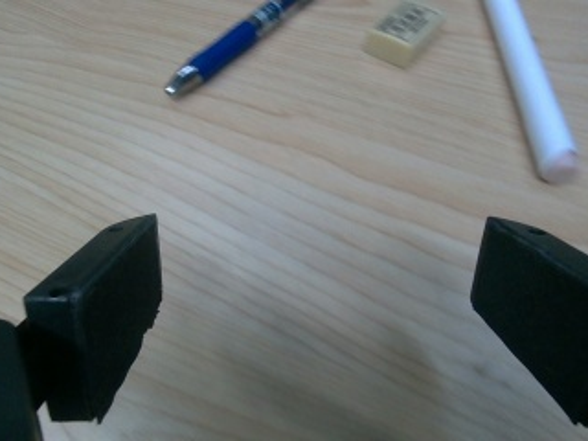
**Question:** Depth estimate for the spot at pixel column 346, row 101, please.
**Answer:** Depth: 175 millimetres.

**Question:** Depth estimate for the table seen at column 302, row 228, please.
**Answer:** Depth: 141 millimetres.

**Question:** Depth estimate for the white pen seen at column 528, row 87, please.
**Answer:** Depth: 165 millimetres.

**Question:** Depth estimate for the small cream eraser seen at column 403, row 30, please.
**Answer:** Depth: 181 millimetres.

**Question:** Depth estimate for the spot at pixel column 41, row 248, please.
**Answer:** Depth: 138 millimetres.

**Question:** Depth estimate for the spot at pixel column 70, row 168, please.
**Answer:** Depth: 157 millimetres.

